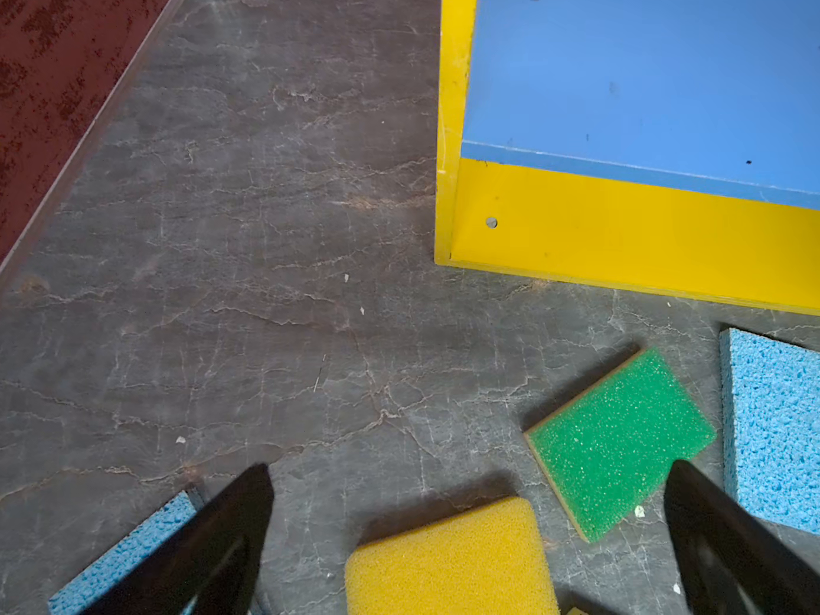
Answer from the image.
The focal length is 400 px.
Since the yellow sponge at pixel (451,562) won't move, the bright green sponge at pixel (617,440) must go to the left in the image to meet it.
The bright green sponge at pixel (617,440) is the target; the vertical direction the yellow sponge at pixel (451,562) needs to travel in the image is up.
